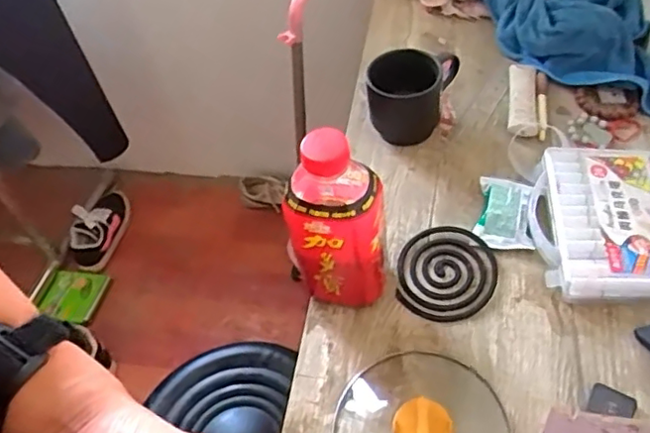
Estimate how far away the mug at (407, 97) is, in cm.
78.1
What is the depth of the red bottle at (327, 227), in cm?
58.5
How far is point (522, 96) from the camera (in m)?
0.78
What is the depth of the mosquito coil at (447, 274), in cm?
66.3
